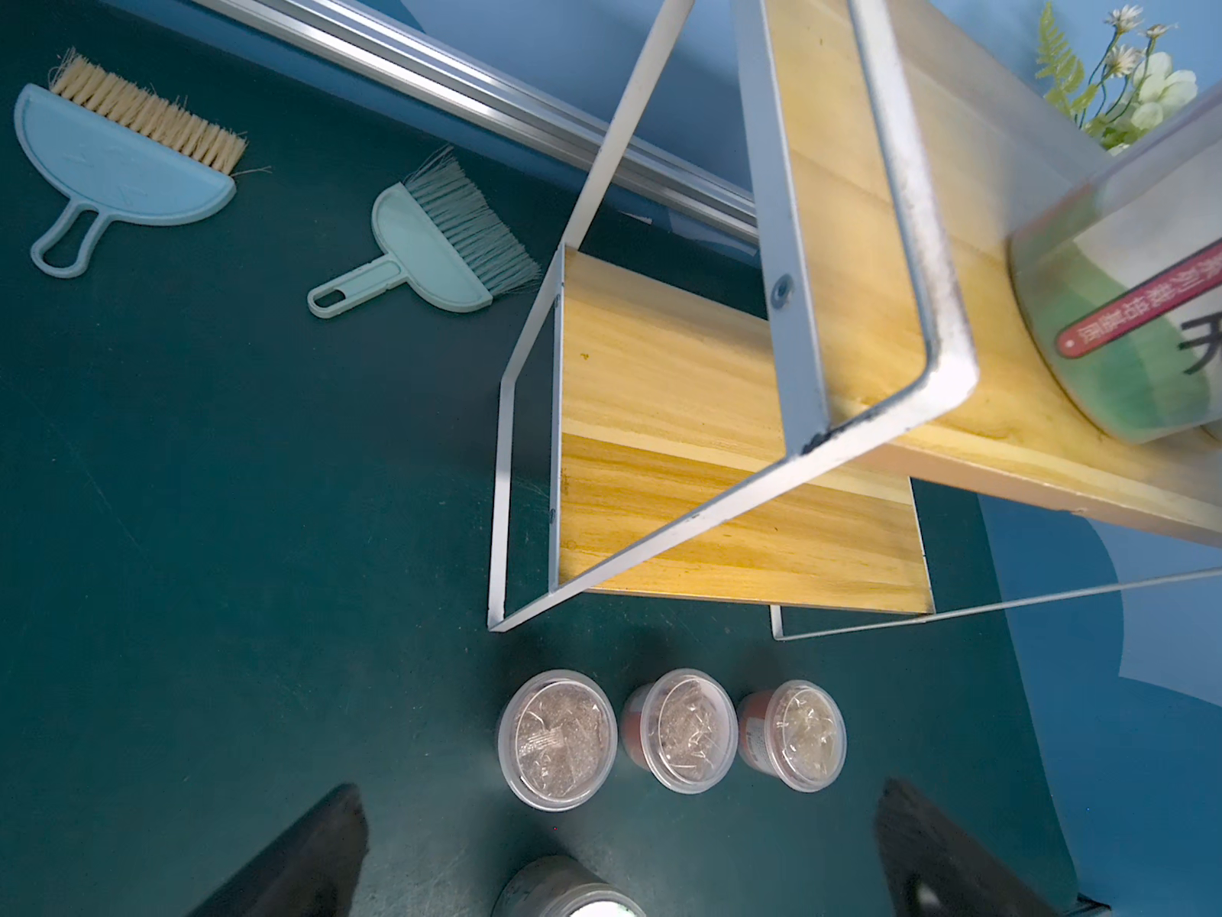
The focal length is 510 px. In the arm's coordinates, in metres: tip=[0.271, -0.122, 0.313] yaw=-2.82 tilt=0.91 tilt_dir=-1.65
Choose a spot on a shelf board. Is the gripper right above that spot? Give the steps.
Shelf board: at (1015, 447)
Where the gripper would land: (424, 719)
Error right in the picture ~ 0.104 m
Error up in the picture ~ 0.073 m
Picture right, in the arm's axes = (cos(yaw), sin(yaw)) = (cos(-2.82), sin(-2.82)) = (-0.949, -0.316)
Picture up, in the arm's axes = (-sin(yaw), cos(yaw)) = (0.316, -0.949)
Move = error right * picture right + error up * picture up = 0.104 * (-0.949, -0.316) + 0.073 * (0.316, -0.949) = (-0.076, -0.102) m
Target = tip + move = (0.271, -0.122) + (-0.076, -0.102) = (0.195, -0.224) m
Length of the move = sqrt((-0.076)**2 + (-0.102)**2) = 0.127 m
Lined up (within 0.02 m)? 0.127 >= 0.02, so no
